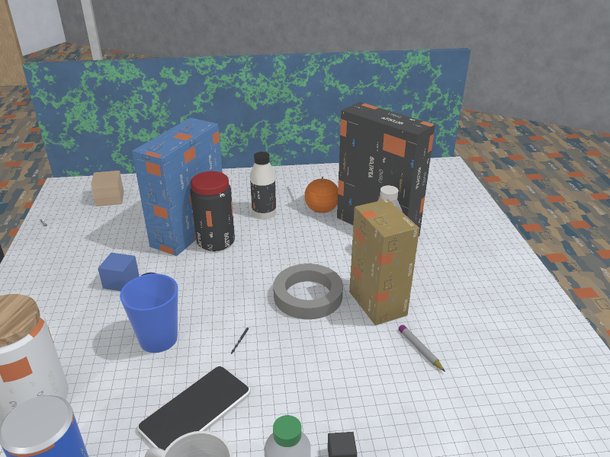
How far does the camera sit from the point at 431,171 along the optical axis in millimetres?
1302

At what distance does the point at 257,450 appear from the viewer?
0.694m

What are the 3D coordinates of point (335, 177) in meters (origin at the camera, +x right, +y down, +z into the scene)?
(0.070, -0.115, 1.276)

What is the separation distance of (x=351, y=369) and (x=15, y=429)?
1.396 feet

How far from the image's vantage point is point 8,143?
286.2 centimetres

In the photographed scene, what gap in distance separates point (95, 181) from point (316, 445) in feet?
2.393

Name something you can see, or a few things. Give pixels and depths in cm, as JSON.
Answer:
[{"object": "block", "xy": [341, 445], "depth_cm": 66.5}, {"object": "marker", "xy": [421, 346], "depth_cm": 82.5}]

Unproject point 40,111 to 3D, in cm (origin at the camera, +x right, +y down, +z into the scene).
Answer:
(-59.0, -26.1, 125.6)

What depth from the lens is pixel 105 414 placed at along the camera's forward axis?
0.738 m

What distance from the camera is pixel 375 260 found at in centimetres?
82.5

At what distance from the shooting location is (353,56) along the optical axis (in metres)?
1.271

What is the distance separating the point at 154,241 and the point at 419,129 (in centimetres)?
51.2

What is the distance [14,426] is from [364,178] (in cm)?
68.0

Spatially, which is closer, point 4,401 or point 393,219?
point 4,401

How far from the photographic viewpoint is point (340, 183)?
1087 millimetres

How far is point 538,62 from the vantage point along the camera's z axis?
9.700 feet

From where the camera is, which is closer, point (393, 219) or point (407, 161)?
point (393, 219)

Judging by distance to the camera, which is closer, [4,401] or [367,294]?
[4,401]
